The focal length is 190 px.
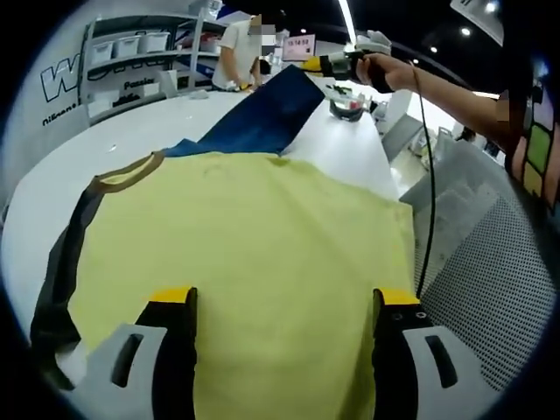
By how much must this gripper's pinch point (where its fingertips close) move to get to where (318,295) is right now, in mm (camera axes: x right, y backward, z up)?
(29, -6, -15)

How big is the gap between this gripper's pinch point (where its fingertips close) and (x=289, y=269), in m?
0.021

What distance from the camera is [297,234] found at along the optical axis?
6.91 inches

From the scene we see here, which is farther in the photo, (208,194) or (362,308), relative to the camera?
(208,194)

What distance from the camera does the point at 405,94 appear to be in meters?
3.680

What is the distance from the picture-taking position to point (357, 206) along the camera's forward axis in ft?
0.748

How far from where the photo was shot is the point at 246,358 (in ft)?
0.281

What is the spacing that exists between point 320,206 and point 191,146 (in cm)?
23.5

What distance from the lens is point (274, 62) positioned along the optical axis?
3.361 m

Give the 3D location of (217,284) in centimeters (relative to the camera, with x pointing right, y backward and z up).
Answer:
(-4.8, -12.1, -5.4)

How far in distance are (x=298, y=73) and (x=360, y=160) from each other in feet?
0.742

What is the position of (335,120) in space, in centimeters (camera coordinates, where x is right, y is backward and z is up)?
(22.0, -70.5, 38.2)

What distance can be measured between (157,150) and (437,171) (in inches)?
19.24

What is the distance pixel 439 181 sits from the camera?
8.34 inches

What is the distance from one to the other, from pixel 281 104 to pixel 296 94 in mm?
37

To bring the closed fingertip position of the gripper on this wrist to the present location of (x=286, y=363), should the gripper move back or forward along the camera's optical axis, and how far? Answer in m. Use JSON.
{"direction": "back", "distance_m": 0.037}

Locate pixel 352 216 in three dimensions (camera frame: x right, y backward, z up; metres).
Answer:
(0.081, -0.211, -0.008)

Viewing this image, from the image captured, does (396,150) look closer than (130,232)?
No

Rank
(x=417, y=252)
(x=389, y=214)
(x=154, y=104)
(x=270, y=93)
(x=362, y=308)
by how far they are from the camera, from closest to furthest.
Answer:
(x=362, y=308)
(x=417, y=252)
(x=389, y=214)
(x=270, y=93)
(x=154, y=104)

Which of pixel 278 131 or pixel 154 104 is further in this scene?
pixel 154 104

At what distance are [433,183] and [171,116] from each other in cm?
69.7

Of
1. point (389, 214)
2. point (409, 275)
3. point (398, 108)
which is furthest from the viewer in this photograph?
point (398, 108)

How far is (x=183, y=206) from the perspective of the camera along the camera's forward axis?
174 mm

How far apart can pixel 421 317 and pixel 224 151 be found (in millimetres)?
315

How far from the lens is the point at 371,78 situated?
0.803 feet

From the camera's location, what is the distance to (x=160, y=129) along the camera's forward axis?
14.25 inches

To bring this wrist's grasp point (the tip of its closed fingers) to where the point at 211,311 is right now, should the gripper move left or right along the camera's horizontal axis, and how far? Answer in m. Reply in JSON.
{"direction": "left", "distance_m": 0.046}
